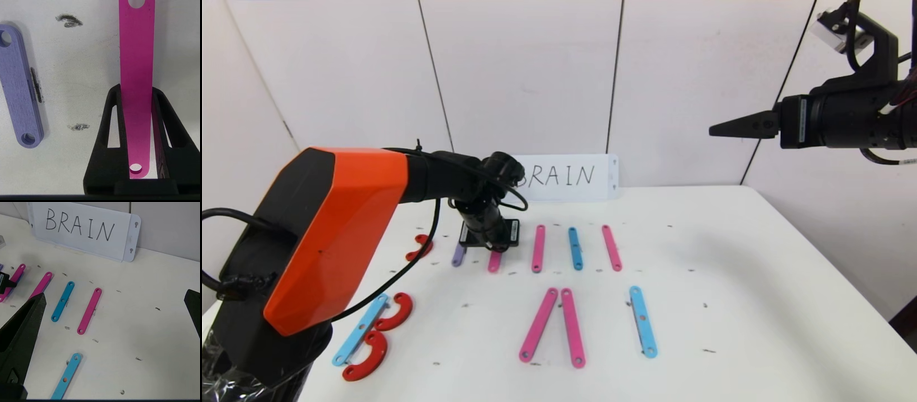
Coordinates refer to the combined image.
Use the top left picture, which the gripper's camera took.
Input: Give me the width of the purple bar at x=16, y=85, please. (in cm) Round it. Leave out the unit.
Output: 2
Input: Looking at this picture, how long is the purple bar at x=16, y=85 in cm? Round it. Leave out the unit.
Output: 9
